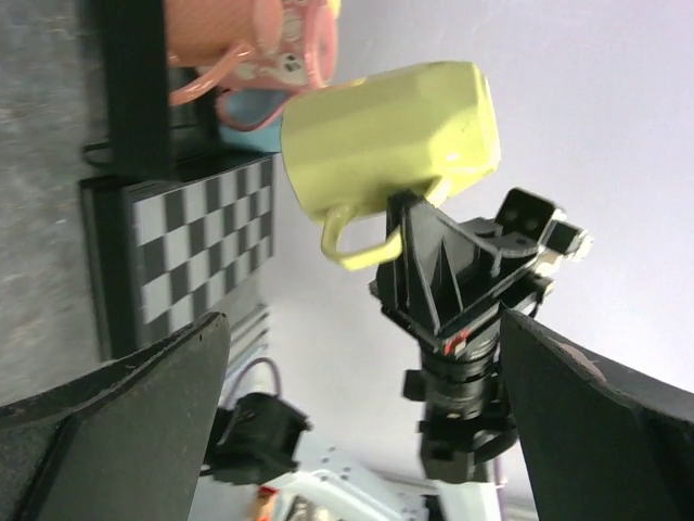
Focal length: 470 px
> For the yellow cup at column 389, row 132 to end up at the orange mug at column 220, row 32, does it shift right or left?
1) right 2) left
2
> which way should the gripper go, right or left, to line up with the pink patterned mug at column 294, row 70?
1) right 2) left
2
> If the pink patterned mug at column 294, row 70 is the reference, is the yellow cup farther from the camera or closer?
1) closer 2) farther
1
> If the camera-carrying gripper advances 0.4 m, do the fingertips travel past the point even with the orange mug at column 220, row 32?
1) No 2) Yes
2
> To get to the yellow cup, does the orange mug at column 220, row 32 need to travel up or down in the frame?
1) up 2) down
2
